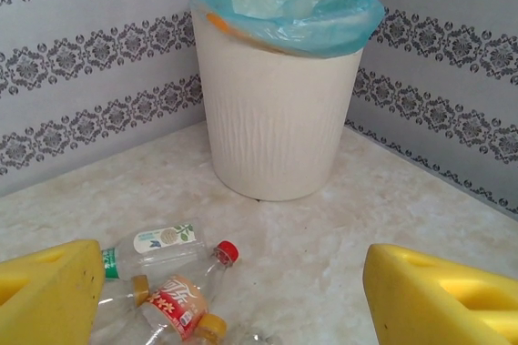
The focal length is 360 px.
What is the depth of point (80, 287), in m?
0.08
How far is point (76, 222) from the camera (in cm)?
55.8
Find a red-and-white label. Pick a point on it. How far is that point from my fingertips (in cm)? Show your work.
Where the fingertips would meet: at (233, 260), depth ≈ 9.4 cm
Red-and-white label: at (178, 299), depth ≈ 38.4 cm
Forward = object depth - fingertip depth = 38.4 - 9.4 = 29.0 cm
Right of the fingertips ≈ -5.7 cm
Down from the fingertips ≈ 14.8 cm
Straight-line distance = sqrt(forward^2 + right^2 + down^2) = sqrt(29.0^2 + (-5.7)^2 + 14.8^2) = 33.1 cm
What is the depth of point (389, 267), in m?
0.08
